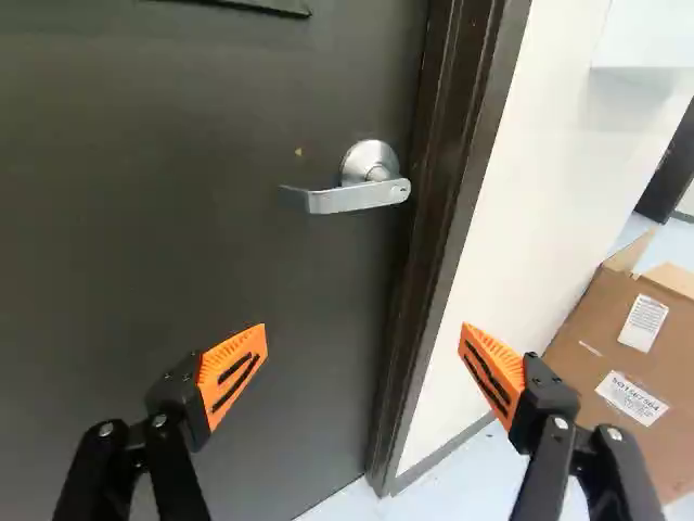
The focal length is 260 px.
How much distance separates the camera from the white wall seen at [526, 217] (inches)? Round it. 17 inches
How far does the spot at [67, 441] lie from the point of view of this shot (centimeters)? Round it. 31 centimeters
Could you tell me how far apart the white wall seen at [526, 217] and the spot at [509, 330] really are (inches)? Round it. 14 inches
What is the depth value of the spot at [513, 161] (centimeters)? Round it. 35 centimeters
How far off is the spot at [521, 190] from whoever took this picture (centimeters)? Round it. 39 centimeters
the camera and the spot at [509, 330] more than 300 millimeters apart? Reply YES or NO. YES
